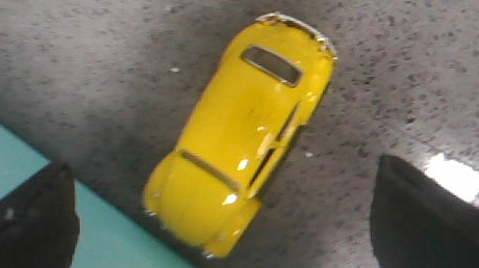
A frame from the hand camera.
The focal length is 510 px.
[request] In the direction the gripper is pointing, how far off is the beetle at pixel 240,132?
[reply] roughly 7.9 centimetres
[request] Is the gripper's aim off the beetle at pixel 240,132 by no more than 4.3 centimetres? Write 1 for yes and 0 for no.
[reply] 1
